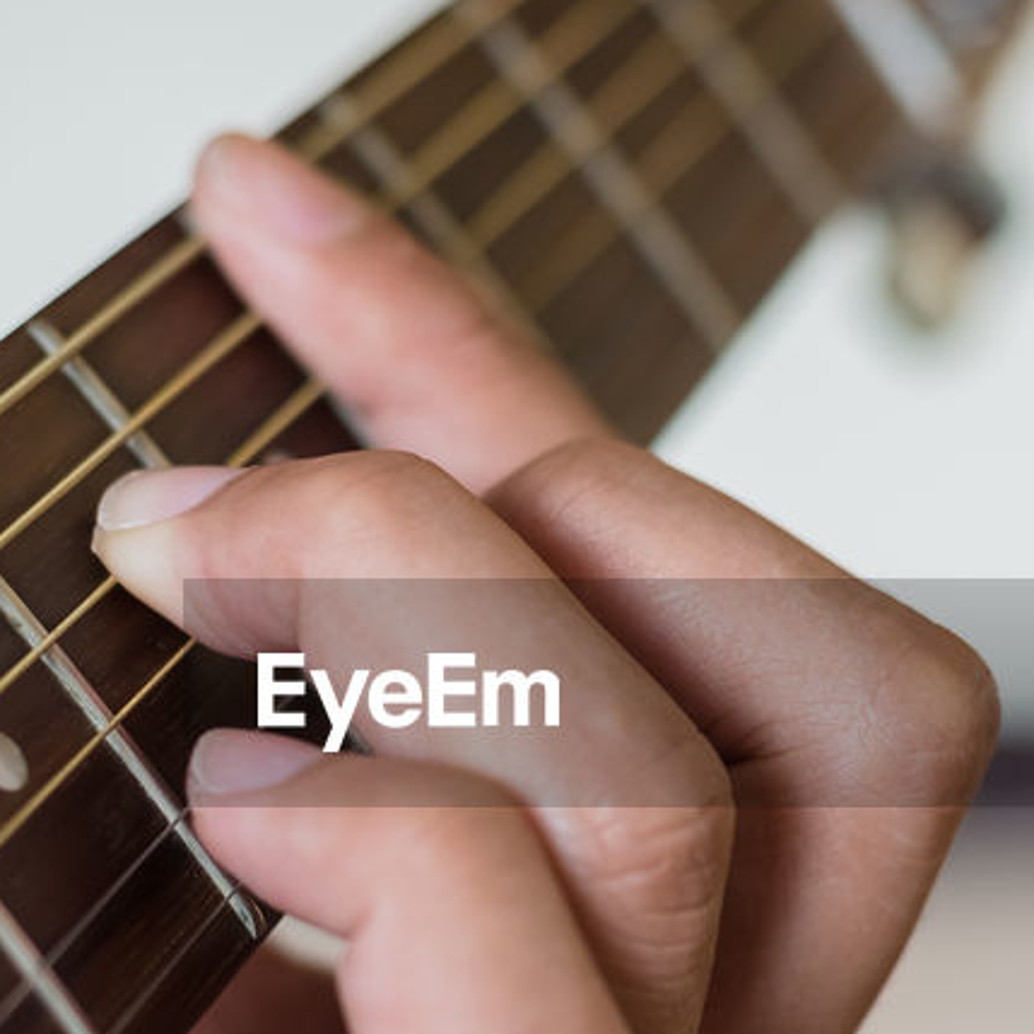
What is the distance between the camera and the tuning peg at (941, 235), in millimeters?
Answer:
Maybe 315 millimeters.
